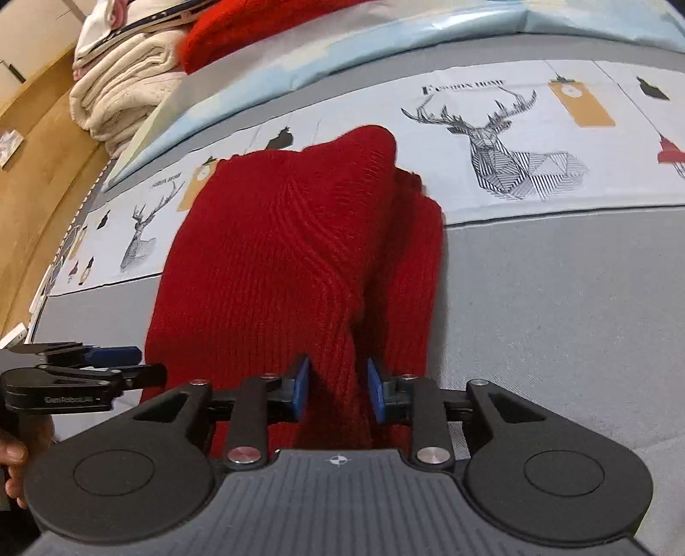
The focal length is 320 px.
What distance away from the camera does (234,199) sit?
279 mm

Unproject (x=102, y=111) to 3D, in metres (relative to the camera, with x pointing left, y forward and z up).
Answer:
(0.844, 0.773, 0.627)

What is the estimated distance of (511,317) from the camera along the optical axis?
0.732 ft

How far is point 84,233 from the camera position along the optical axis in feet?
2.55

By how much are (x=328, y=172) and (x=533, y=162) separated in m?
0.22

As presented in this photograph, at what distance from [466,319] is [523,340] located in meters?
0.05

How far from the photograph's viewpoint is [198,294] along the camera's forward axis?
233mm

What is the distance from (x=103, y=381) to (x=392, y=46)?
2.205 ft

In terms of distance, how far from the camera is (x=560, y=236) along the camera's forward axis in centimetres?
23.0

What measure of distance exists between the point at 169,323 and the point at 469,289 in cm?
24.6

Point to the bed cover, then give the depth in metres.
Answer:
(556,299), 0.211 metres

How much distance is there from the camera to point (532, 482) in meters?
0.04

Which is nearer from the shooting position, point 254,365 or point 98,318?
point 254,365

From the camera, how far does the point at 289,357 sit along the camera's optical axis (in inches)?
7.11

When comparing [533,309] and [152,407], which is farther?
[533,309]

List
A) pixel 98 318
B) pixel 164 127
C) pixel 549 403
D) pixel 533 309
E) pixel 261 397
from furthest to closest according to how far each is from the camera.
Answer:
pixel 164 127 > pixel 98 318 > pixel 533 309 > pixel 549 403 > pixel 261 397

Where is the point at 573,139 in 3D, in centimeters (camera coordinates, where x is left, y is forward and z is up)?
(-26.4, 26.4, 16.9)

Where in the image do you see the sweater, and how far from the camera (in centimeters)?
[278, 256], 21.5 centimeters

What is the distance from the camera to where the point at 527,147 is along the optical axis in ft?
0.93
